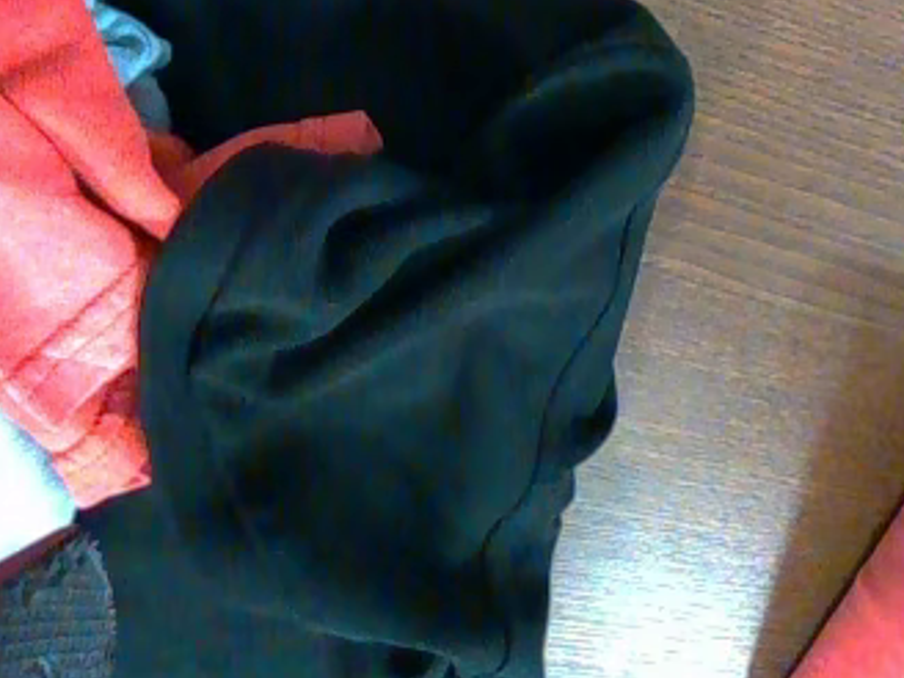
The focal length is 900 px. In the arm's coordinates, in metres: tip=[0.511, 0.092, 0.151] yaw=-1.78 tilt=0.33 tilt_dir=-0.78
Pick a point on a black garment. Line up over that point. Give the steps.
Black garment: pixel (384, 254)
Spot straight below the gripper: (457, 321)
Gap right in the picture: about -0.016 m
Gap up in the picture: about 0.017 m
Picture right, in the arm's axes = (cos(yaw), sin(yaw)) = (cos(-1.78), sin(-1.78)) = (-0.208, -0.978)
Picture up, in the arm's axes = (-sin(yaw), cos(yaw)) = (0.978, -0.208)
Move = gap right * picture right + gap up * picture up = -0.016 * (-0.208, -0.978) + 0.017 * (0.978, -0.208) = (0.020, 0.012) m
Goal = tip + move = (0.511, 0.092) + (0.020, 0.012) = (0.531, 0.104) m
Distance to move = sqrt(0.020^2 + 0.012^2) = 0.023 m
Lined up before moving (within 0.02 m)? 0.023 >= 0.02, so no
